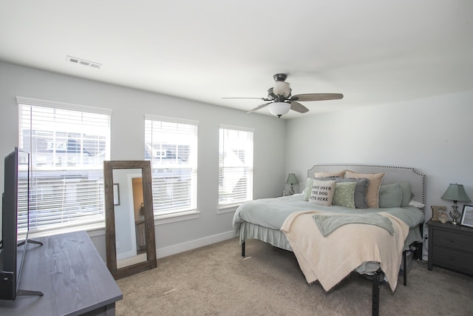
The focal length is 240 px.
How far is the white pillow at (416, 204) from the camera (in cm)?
348.8
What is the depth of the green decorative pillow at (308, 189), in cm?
400.2
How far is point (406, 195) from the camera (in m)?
3.533
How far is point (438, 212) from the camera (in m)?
3.330
